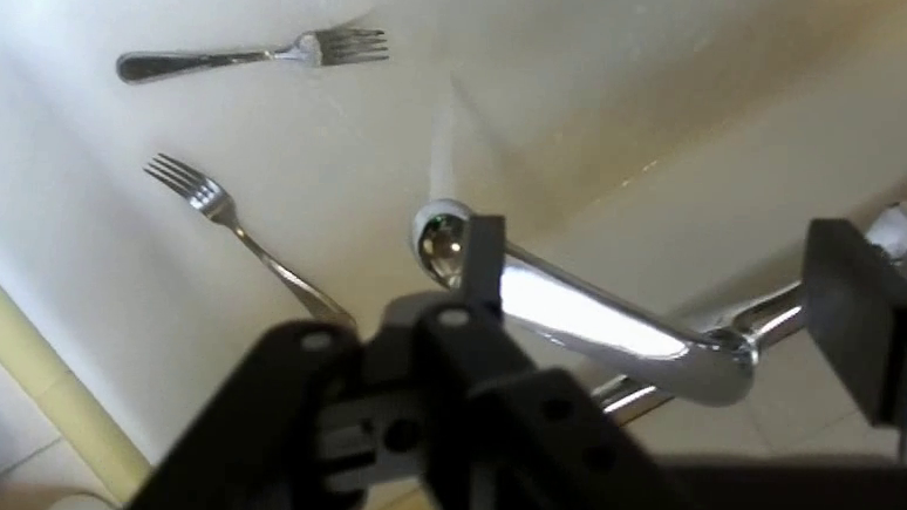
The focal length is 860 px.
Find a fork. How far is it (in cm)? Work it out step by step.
Location: (209, 198)
Edges: (155, 155), (355, 327)
Size in pixels = sqrt((355 - 155)^2 + (327 - 155)^2) = 264 px
Actual size: about 21.0 cm
Distance = focal length * actual size / size in pixels = 860 * 21.0 / 264 = 68.4 cm
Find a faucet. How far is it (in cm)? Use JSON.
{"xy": [688, 359], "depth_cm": 34.6}
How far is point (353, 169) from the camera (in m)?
0.681
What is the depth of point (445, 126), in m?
0.672
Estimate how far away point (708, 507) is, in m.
0.089
